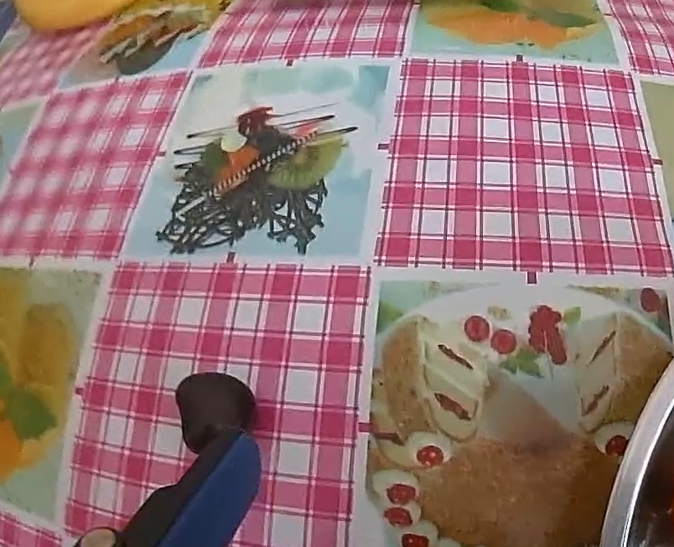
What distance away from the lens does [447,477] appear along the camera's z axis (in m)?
0.16

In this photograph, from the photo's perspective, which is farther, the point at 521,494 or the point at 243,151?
the point at 243,151

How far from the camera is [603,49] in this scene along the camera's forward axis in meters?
0.24

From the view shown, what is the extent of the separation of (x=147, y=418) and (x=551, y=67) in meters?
0.26

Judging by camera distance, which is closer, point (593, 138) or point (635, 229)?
point (635, 229)

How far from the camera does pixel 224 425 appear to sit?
0.545ft

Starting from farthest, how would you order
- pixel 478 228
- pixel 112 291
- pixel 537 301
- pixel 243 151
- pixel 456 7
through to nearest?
pixel 456 7
pixel 243 151
pixel 112 291
pixel 478 228
pixel 537 301

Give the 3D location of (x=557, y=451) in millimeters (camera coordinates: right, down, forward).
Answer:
(73, 62, 157)

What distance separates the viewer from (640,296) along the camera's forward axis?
176 millimetres

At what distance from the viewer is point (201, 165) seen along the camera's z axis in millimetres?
250

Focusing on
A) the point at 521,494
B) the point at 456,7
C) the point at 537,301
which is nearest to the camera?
the point at 521,494

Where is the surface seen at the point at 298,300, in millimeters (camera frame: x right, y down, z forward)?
(-15, 10, 203)

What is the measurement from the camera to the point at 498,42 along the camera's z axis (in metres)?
0.26

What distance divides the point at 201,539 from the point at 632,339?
162 millimetres

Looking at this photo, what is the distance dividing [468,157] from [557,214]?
4.8cm

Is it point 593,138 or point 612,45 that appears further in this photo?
point 612,45

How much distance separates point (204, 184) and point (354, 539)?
0.17 metres

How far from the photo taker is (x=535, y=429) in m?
0.16

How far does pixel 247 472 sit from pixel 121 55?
316 millimetres

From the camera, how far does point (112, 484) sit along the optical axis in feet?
0.60

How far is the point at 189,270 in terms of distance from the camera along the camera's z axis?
8.71 inches

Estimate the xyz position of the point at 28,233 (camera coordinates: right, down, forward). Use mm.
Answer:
(-179, -22, 256)

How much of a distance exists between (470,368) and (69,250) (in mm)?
204
